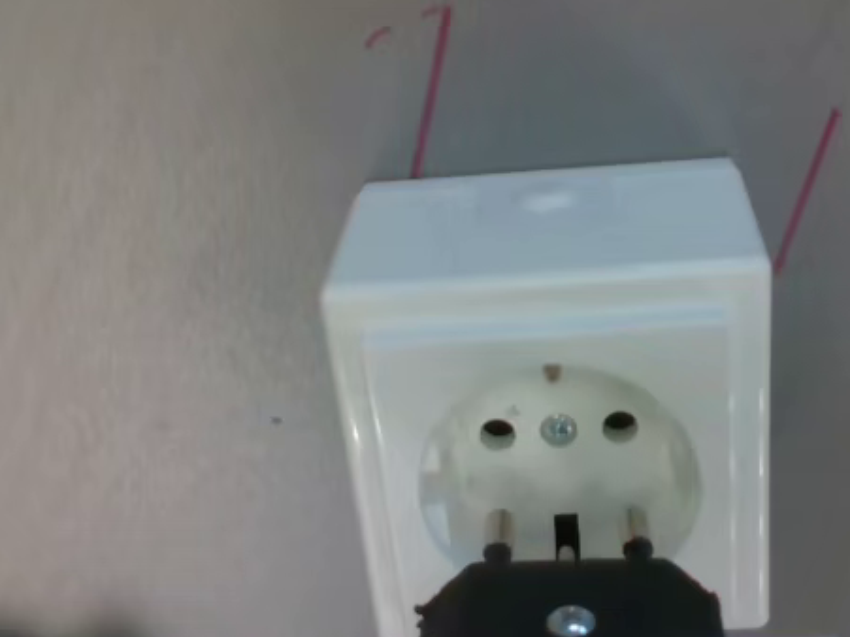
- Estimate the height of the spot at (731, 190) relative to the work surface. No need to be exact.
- About 2 cm
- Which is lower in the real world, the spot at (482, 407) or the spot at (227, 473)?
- The spot at (227, 473)
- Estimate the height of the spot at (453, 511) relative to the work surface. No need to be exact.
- About 4 cm
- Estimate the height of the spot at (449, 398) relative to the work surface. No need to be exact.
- About 5 cm
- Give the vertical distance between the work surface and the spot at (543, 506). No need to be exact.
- About 3 cm
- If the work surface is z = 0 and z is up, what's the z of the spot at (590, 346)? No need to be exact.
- About 5 cm
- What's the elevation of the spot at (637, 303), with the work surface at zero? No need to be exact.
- About 5 cm
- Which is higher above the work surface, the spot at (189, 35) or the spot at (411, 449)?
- The spot at (411, 449)
